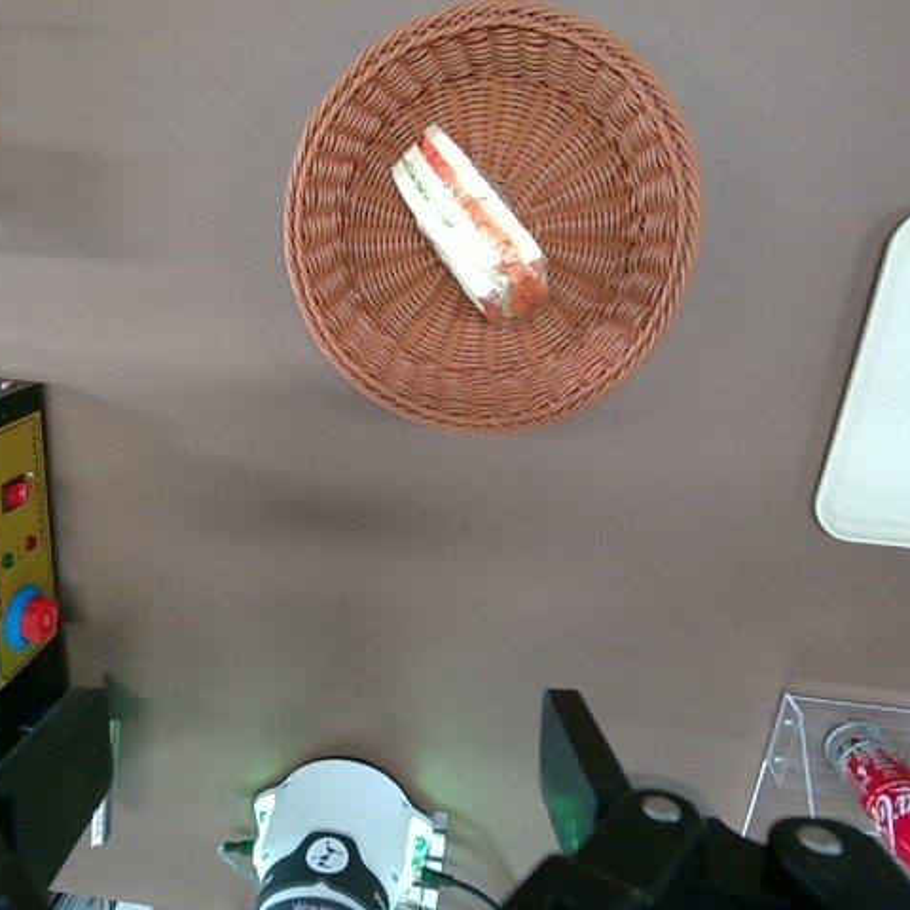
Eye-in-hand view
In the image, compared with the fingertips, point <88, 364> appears higher.
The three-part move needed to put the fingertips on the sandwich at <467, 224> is 0.067 meters right, 0.154 meters up and 0.345 meters forward.
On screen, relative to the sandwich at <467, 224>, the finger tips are lower.
